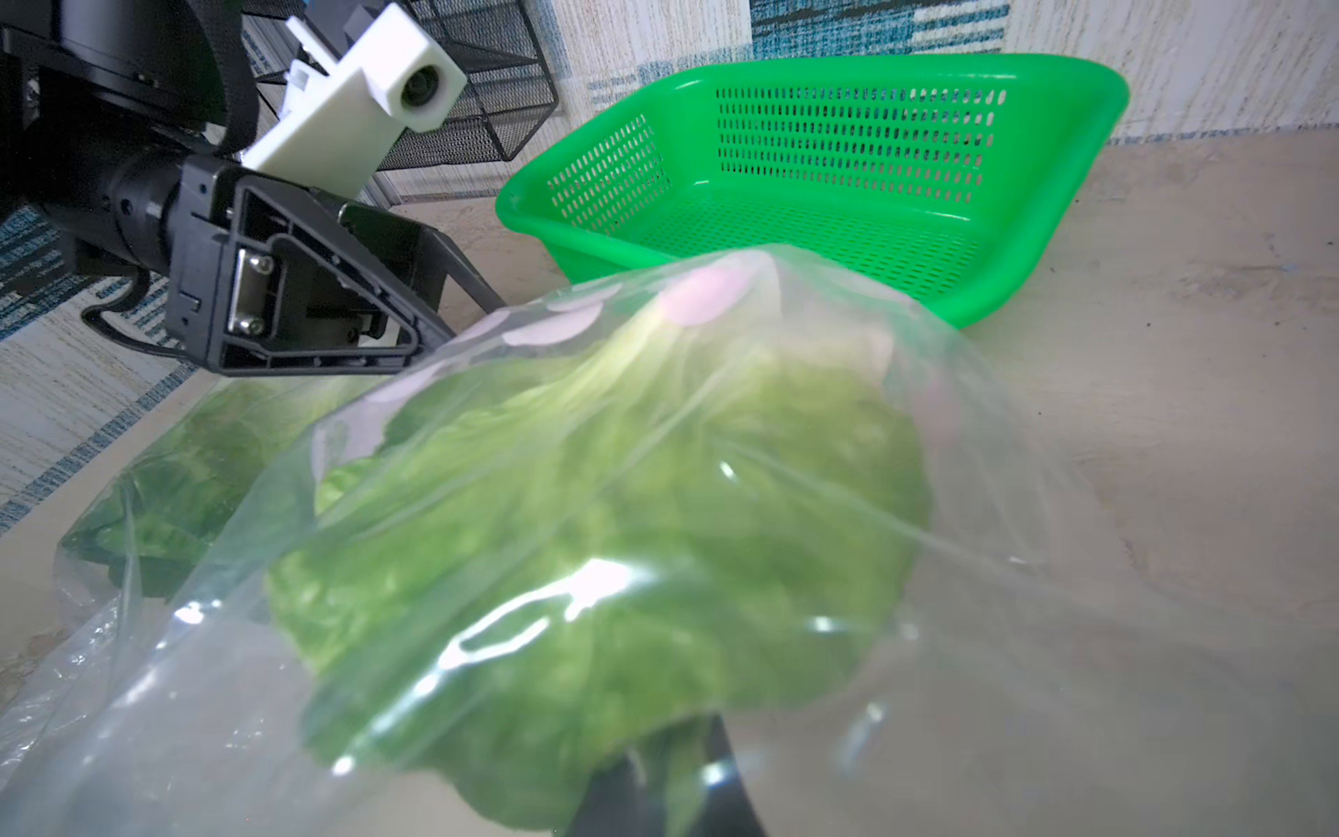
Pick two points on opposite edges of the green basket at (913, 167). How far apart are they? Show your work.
Physical size ~ 37.7 cm
Edges: (503, 190), (1076, 190)
Apparent size = 1076 - 503 = 573 px
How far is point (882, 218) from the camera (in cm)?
40.4
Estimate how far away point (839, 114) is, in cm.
39.8
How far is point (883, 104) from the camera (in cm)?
37.4
